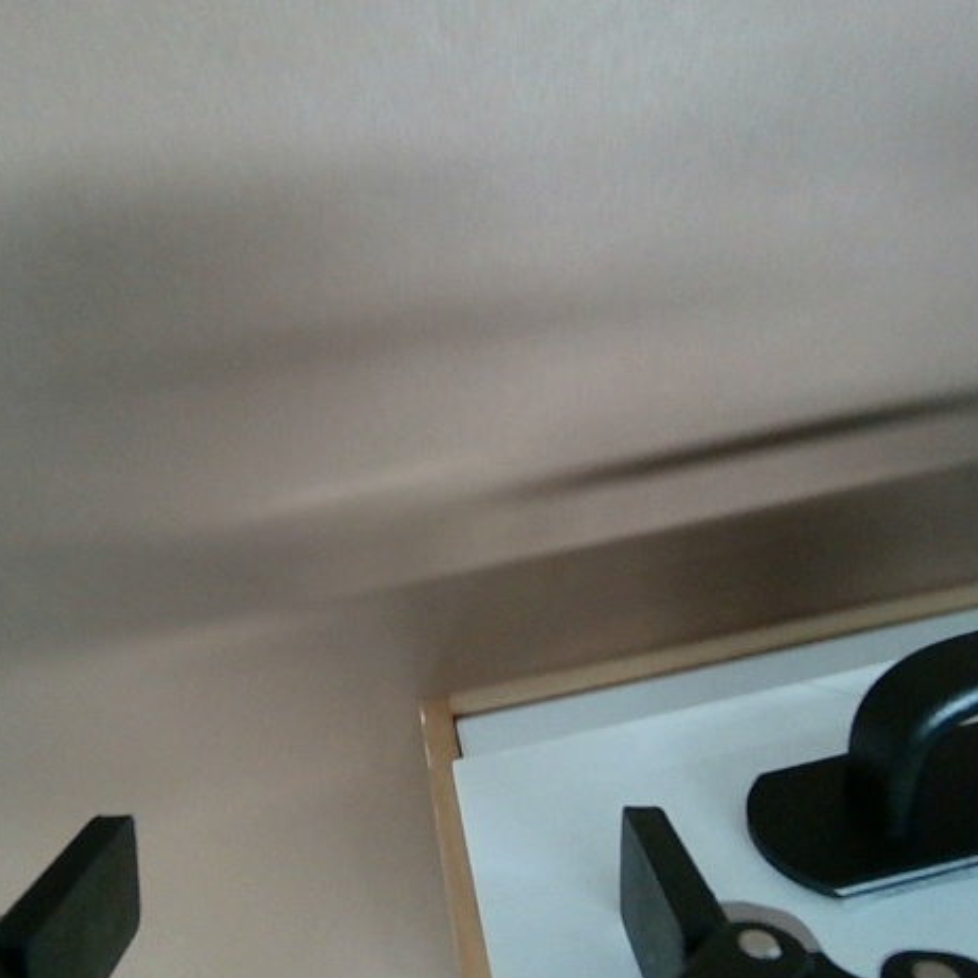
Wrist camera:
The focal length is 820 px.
jaw tip to the handle at column 957, row 678 distance (cm): 15.2
